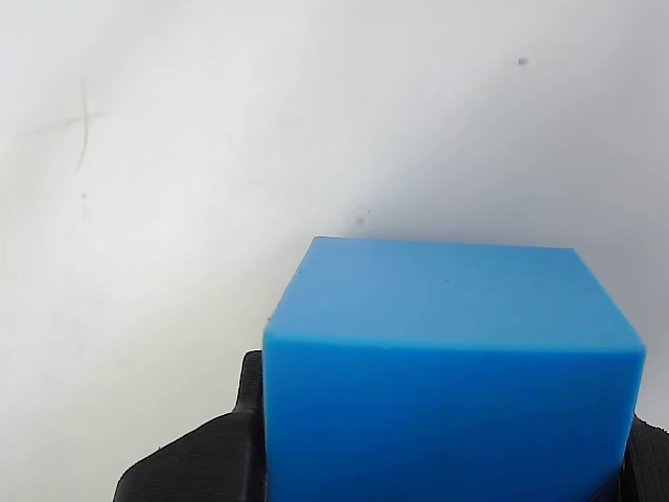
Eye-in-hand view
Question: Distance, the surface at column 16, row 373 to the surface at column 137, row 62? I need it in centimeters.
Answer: Close to 9 cm.

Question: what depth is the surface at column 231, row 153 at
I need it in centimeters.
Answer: It's 16 cm away.

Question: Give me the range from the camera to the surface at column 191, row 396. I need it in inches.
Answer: Somewhere near 7 in.

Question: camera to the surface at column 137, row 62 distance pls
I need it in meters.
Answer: About 0.16 m.

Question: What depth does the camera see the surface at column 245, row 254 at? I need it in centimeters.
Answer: Roughly 17 cm from the viewpoint.

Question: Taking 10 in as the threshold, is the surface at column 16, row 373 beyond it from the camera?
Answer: nope

